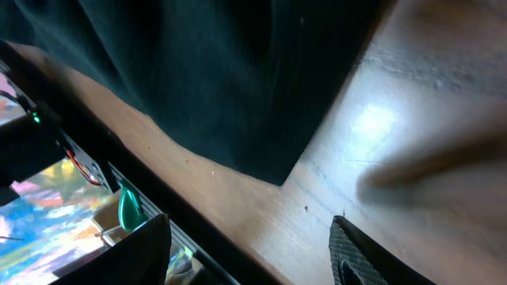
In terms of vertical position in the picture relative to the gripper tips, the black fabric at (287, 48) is further up.
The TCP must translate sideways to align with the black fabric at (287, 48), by 10 millimeters right.
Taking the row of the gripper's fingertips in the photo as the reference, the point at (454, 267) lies below it.
